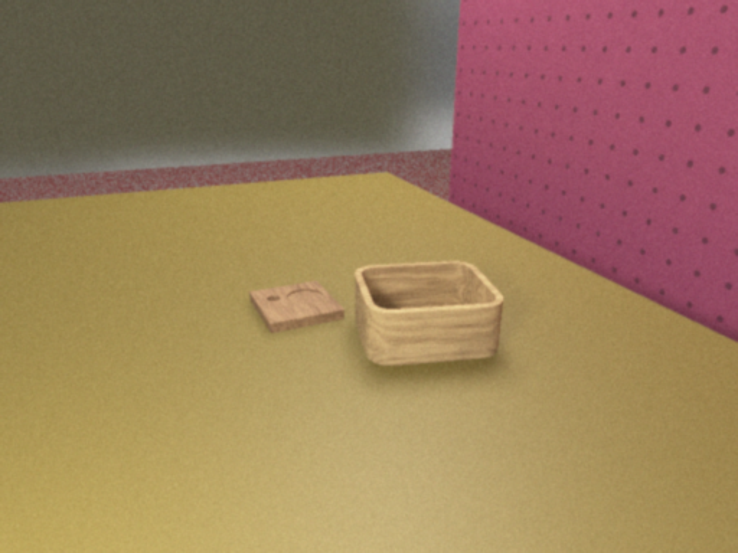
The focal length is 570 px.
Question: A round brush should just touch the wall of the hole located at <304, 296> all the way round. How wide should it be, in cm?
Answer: 5

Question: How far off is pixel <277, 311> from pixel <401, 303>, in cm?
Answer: 15

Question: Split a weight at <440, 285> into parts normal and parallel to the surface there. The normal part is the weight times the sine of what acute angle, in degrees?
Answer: 0

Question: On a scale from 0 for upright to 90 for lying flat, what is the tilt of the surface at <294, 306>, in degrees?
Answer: 85

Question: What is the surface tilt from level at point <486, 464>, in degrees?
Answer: 0

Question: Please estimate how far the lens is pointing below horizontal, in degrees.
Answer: 22

